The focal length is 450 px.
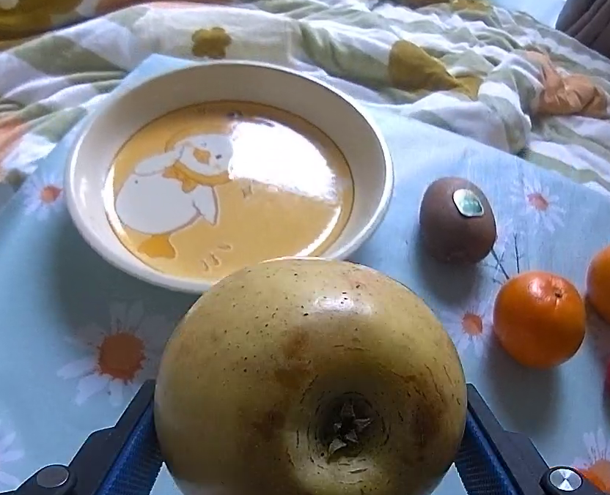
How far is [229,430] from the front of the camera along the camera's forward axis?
7.5 centimetres

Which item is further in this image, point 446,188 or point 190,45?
point 190,45

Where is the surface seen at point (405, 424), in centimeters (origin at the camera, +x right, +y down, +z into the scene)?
(1.9, 3.3, 8.0)

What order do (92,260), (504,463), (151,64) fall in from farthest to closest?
(151,64) > (92,260) > (504,463)

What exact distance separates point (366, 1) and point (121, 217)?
0.89 meters

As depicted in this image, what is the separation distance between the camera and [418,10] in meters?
0.95

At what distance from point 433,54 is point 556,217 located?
618 mm

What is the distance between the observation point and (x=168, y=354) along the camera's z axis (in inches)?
3.54

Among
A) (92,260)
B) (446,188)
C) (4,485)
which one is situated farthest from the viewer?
(446,188)

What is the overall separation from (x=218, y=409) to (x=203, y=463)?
0.01m

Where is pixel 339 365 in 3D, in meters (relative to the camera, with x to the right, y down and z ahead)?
(0.006, 0.021, 0.078)

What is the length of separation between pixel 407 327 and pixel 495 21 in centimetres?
110.2

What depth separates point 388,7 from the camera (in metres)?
0.94

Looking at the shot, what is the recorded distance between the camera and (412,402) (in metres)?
0.08

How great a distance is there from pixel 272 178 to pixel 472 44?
790mm

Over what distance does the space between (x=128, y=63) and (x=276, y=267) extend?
2.302 feet

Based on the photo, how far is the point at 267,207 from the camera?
0.28 meters

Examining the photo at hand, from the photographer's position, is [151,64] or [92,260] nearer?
[92,260]

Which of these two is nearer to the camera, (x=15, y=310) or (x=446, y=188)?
(x=15, y=310)

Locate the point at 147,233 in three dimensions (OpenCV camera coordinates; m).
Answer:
(-0.091, -0.009, 0.253)

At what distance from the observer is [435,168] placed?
1.084ft

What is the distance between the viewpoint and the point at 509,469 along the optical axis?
0.07 meters

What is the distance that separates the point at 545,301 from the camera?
216mm
